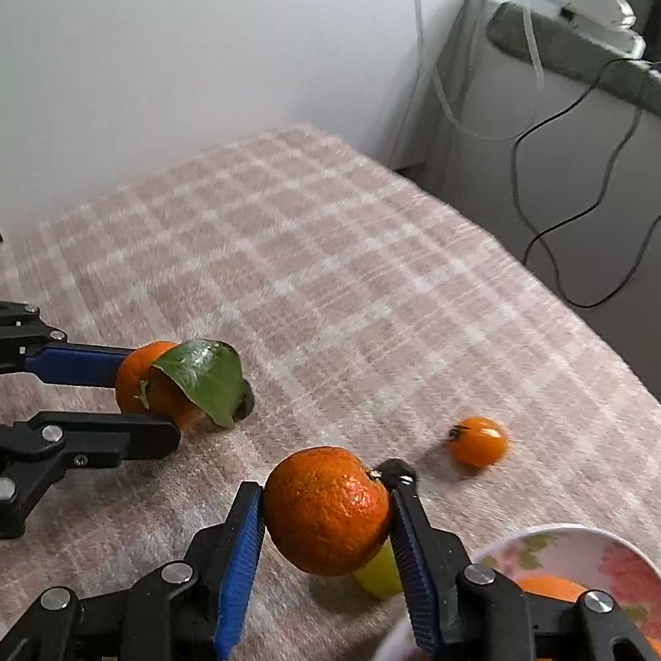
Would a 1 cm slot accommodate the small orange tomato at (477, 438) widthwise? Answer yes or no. No
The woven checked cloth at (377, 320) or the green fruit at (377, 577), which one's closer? The green fruit
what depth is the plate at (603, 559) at Roughly 14.7 cm
